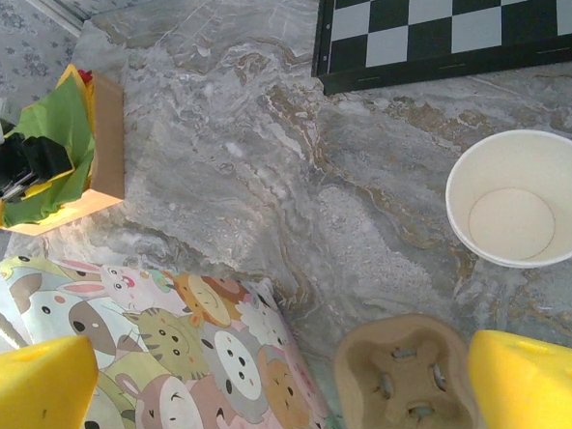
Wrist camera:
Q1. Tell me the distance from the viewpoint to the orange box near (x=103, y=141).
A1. 0.539 m, roughly.

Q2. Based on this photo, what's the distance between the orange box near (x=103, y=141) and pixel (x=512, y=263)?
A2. ~0.525 m

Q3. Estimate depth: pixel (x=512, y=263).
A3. 0.231 m or so.

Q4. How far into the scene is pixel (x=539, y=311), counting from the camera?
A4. Around 0.305 m.

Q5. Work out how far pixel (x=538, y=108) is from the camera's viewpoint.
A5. Somewhere near 0.339 m.

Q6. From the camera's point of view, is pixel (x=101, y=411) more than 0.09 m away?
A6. Yes

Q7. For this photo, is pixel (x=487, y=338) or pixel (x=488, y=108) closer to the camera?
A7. Pixel (x=487, y=338), I think.

